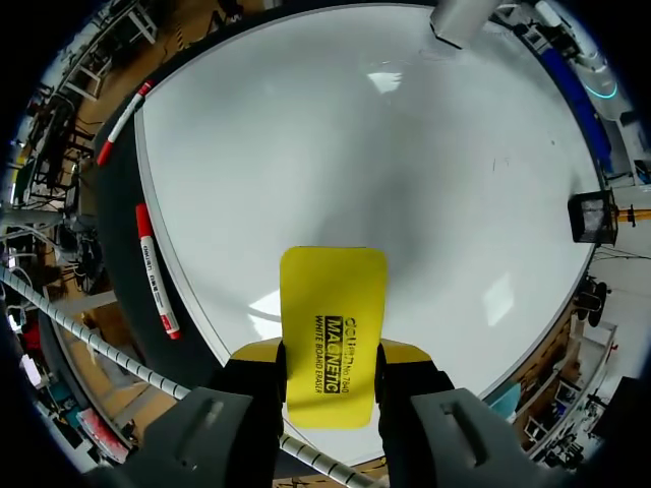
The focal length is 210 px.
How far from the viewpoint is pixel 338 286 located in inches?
3.55

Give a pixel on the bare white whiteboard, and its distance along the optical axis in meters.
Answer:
(336,153), 0.166 meters

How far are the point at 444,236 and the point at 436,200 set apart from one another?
0.105 ft

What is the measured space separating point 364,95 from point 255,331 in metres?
0.24

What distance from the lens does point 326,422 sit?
0.289 ft

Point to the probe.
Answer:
[463,20]

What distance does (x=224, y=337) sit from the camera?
6.58 inches

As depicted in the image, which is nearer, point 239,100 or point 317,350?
point 317,350

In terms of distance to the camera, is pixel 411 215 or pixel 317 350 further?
pixel 411 215

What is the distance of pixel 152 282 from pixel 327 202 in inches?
7.50

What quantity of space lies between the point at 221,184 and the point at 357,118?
0.439 feet

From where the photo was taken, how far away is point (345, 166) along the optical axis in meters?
0.17

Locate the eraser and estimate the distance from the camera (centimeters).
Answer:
[333, 306], 9.0 centimeters

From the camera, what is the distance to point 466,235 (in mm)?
172

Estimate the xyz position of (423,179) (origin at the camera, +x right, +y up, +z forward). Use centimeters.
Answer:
(8.1, 6.1, 16.9)

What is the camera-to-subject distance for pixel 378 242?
169 mm

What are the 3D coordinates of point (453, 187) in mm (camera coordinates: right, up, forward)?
(113, 57, 170)

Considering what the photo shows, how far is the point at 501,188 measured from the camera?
0.565 feet

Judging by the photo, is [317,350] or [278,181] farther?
[278,181]

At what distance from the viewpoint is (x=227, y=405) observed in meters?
0.05
